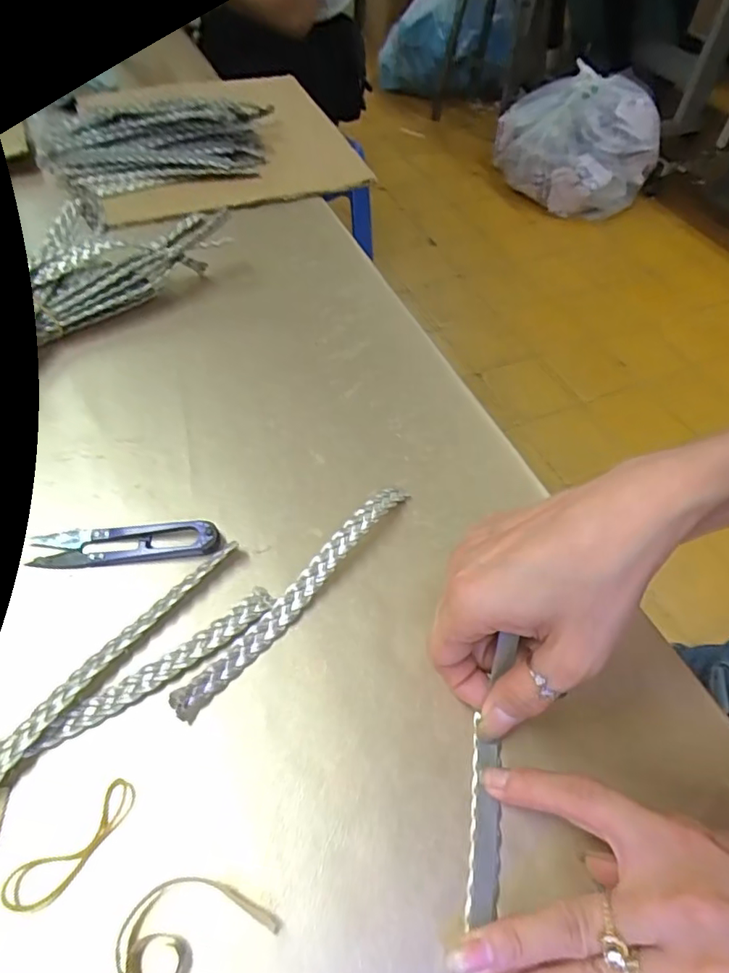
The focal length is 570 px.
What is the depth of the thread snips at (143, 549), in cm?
31.2
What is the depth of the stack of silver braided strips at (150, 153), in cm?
54.7
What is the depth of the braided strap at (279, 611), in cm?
29.9
